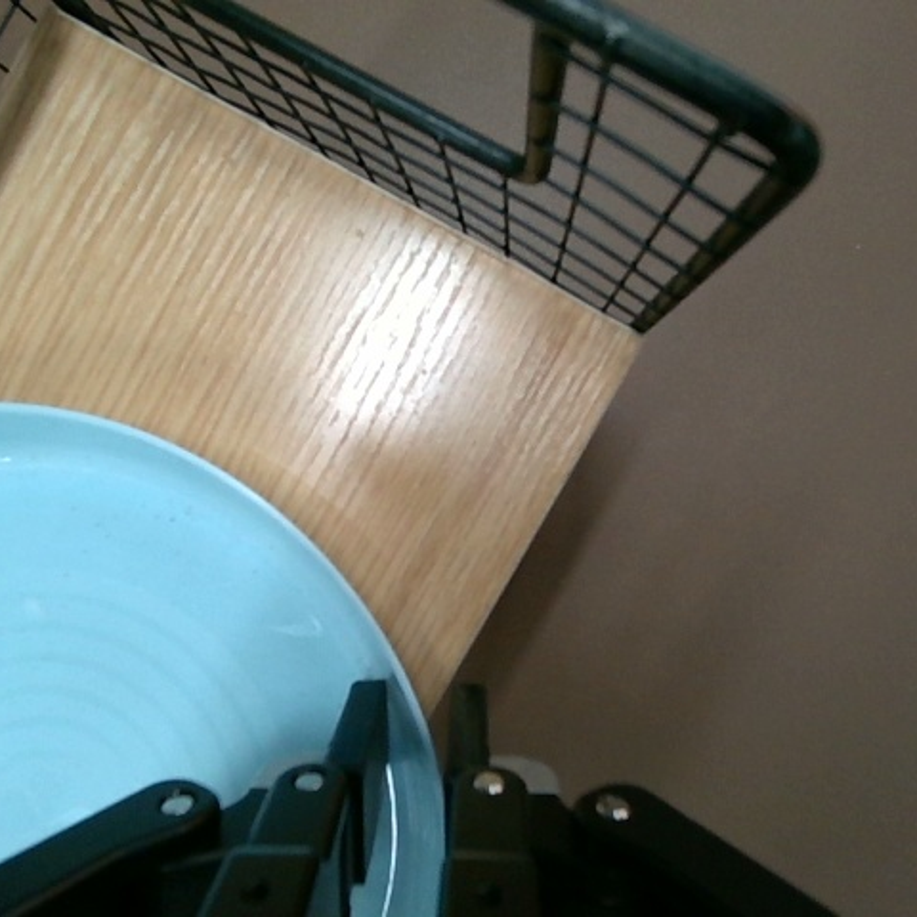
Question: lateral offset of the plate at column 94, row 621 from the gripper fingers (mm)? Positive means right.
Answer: -73

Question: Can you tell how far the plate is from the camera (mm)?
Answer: 163

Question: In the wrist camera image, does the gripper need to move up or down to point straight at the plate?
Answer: up

